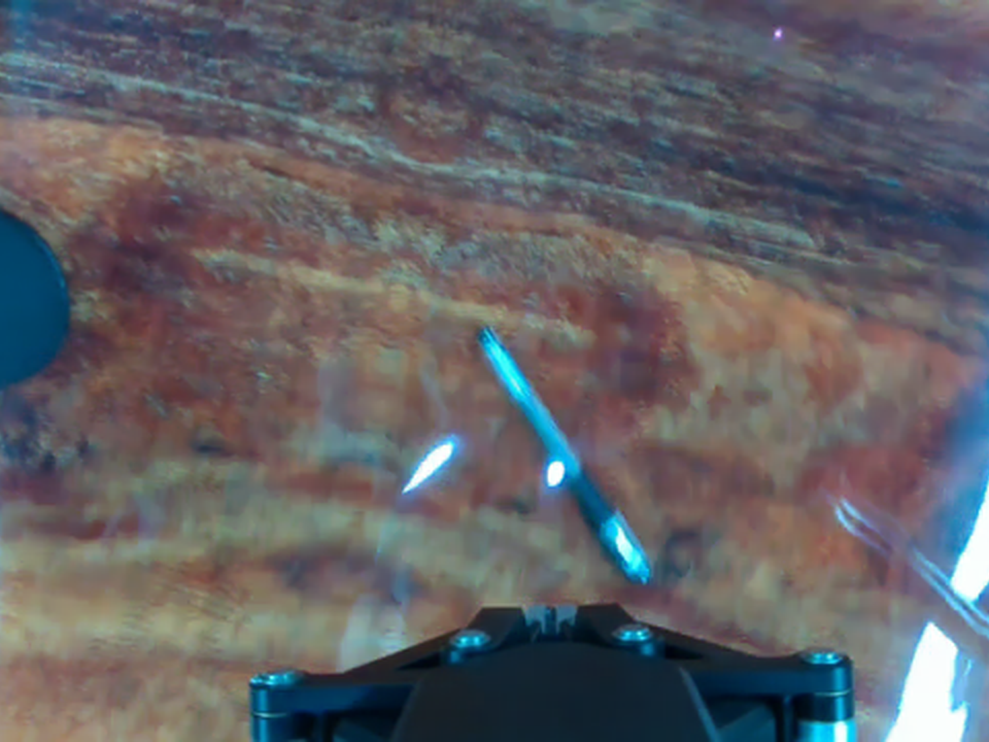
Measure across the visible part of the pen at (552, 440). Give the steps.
True size ≈ 15.7 cm
Edges: (480, 332), (647, 583)
Apparent size = √((647 - 480)² + (583 - 332)²) = 301 px
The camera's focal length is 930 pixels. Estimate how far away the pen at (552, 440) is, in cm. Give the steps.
Distance = focal length × true size / apparent size = 930 × 15.7 / 301 = 48.5 cm
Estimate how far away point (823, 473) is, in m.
0.482
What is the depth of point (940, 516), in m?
0.491
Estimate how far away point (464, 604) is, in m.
0.483
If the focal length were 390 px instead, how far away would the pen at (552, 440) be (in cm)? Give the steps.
Distance = focal length × true size / apparent size = 390 × 15.7 / 301 = 20.3 cm
